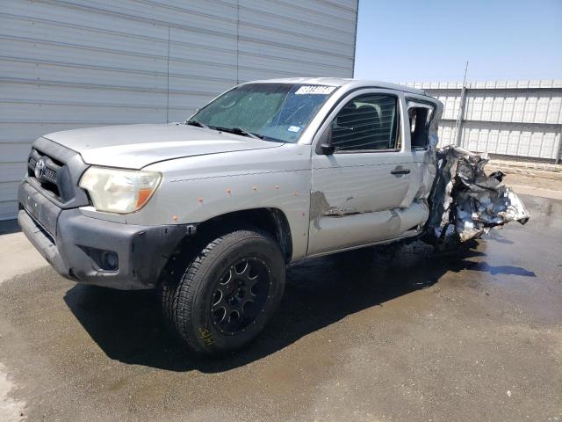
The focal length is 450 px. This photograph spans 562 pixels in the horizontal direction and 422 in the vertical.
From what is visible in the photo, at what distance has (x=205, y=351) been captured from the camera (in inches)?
117

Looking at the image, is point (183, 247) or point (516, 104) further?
point (516, 104)

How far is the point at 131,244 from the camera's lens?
8.45 ft

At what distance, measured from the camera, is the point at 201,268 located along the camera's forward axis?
282 centimetres

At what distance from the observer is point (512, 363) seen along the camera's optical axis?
3297mm

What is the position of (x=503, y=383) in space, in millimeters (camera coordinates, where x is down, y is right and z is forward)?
(1159, 1496, 3035)

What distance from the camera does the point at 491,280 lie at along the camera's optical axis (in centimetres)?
502

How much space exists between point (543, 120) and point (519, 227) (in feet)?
25.7

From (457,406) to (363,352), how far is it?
0.76m

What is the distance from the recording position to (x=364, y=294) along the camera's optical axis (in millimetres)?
4426

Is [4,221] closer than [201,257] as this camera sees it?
No

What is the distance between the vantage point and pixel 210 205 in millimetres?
2832

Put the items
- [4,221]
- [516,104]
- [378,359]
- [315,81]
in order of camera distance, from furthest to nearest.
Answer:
[516,104] > [4,221] > [315,81] > [378,359]

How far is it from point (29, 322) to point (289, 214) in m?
2.21

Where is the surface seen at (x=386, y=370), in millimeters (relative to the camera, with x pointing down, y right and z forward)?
(1100, 731, 3119)

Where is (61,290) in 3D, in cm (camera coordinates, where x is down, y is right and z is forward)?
(73, -201, 412)

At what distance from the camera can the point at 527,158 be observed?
1435cm

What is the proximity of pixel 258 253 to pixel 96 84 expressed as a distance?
494 cm

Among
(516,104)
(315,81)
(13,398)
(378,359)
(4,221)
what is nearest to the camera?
(13,398)

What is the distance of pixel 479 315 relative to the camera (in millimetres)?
4113

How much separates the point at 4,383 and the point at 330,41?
9.42 meters

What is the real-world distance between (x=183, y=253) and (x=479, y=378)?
85.2 inches
